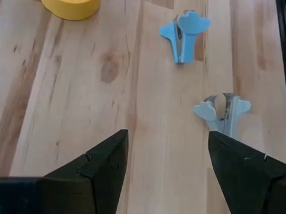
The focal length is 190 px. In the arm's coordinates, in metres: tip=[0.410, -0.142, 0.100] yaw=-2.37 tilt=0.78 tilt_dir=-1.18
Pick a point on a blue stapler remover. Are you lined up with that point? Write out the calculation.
Blue stapler remover: at (183, 36)
Where the gripper would land if lowered straight down: (131, 159)
Gap right in the picture: about 0.040 m
Gap up in the picture: about 0.123 m
Picture right, in the arm's axes = (cos(yaw), sin(yaw)) = (cos(-2.37), sin(-2.37)) = (-0.717, -0.697)
Picture up, in the arm's axes = (-sin(yaw), cos(yaw)) = (0.697, -0.717)
Move = gap right * picture right + gap up * picture up = 0.040 * (-0.717, -0.697) + 0.123 * (0.697, -0.717) = (0.057, -0.116) m
Goal = tip + move = (0.410, -0.142) + (0.057, -0.116) = (0.467, -0.258) m
Length of the move = sqrt(0.057^2 + (-0.116)^2) = 0.129 m
Lined up (within 0.02 m)? 0.129 >= 0.02, so no
